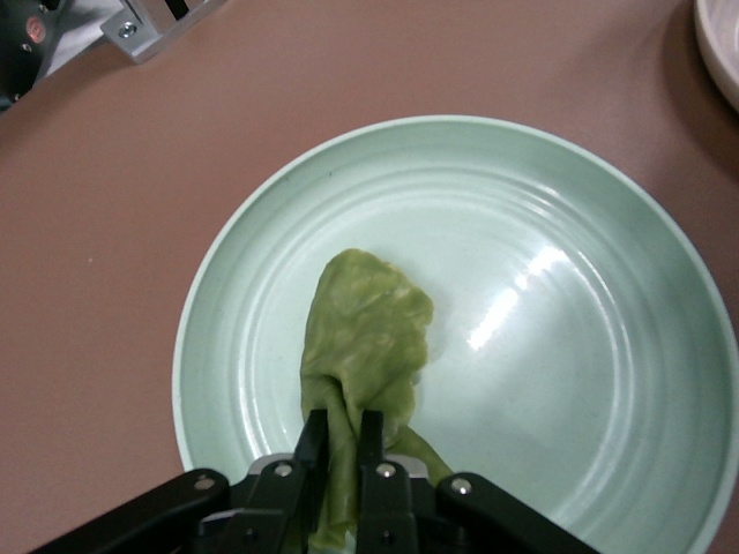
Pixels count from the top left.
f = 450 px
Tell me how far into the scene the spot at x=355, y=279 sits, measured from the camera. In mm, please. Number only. 168
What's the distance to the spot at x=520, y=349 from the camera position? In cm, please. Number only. 17.7
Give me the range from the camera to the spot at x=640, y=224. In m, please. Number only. 0.172
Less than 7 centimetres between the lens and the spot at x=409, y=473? no
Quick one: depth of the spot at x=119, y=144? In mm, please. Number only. 248
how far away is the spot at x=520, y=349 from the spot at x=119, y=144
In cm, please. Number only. 23.6
